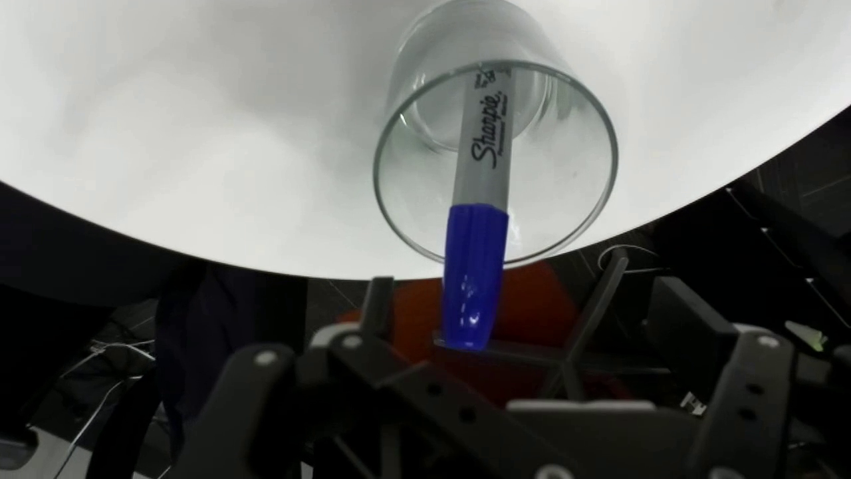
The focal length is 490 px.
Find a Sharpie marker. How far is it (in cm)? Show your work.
Pixel: (479, 206)
Opposite edges: (450, 206), (507, 212)
Apparent size = √((507 - 450)² + (212 - 206)²) = 57 px
Actual size ≈ 2.1 cm
Depth = focal length · actual size / apparent size = 490 · 2.1 / 57 = 18.1 cm
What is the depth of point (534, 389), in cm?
157.4
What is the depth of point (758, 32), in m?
0.225
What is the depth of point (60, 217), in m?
0.585
